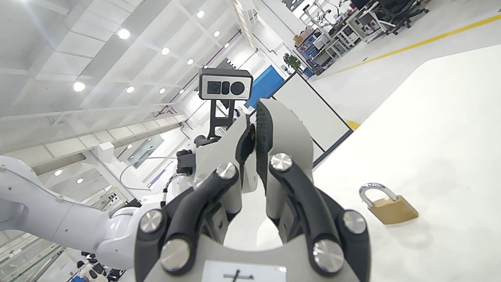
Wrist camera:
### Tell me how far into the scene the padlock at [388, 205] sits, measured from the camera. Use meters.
0.238 m

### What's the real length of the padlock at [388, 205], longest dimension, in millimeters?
63 mm

